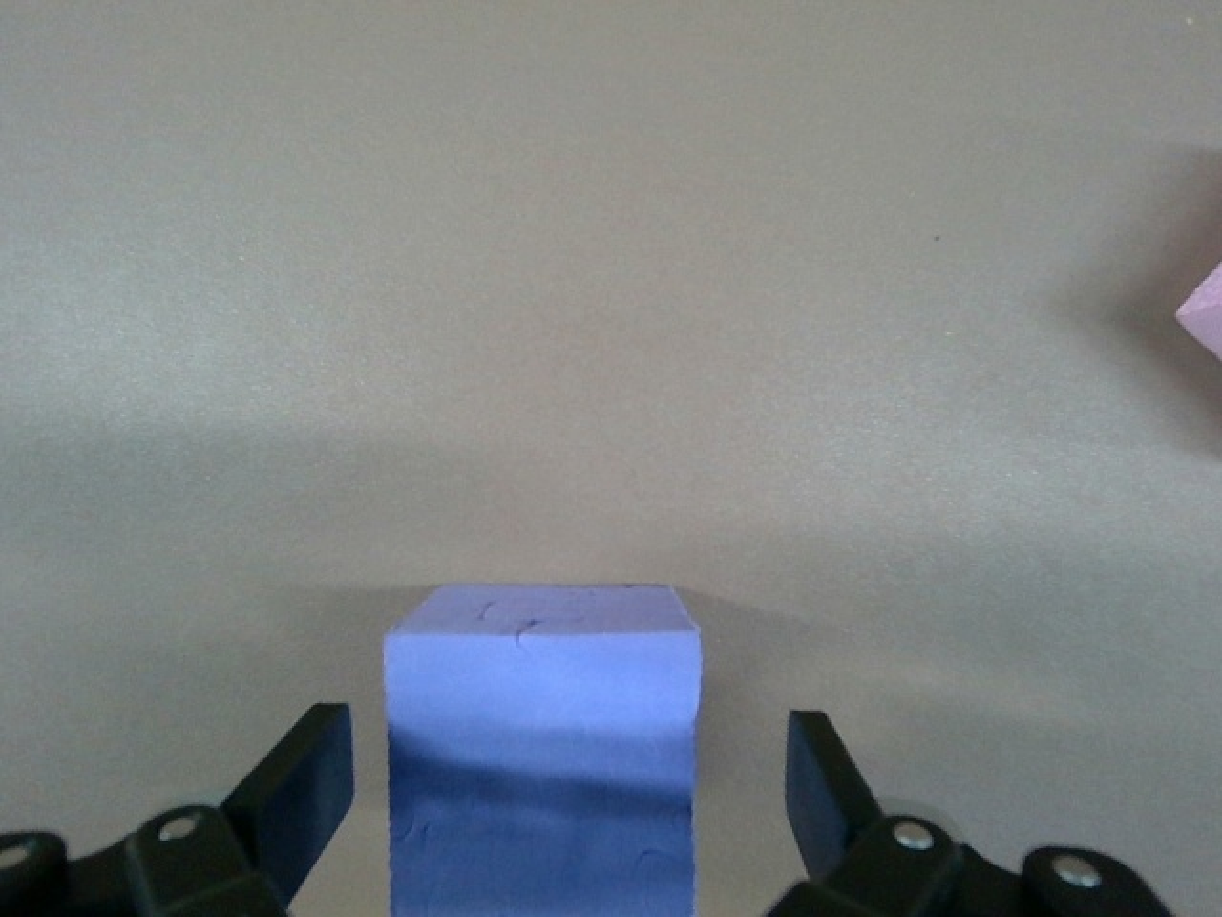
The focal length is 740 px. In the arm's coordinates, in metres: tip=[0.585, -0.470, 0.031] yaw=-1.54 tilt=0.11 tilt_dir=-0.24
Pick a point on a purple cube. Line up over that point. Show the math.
Purple cube: at (543, 747)
Where the gripper would land: (570, 746)
Gap right in the image ≈ -0.005 m
Gap up in the image ≈ 0.008 m
Image right, in the arm's axes = (cos(yaw), sin(yaw)) = (cos(-1.54), sin(-1.54)) = (0.031, -1.000)
Image up, in the arm's axes = (-sin(yaw), cos(yaw)) = (1.000, 0.031)
Move = gap right × image right + gap up × image up = -0.005 × (0.031, -1.000) + 0.008 × (1.000, 0.031) = (0.008, 0.005) m
Goal = tip + move = (0.585, -0.470) + (0.008, 0.005) = (0.593, -0.465) m
Distance to move = √(0.008² + 0.005²) = 0.009 m
Lined up before the move (within 0.02 m)? 0.009 < 0.02, so yes
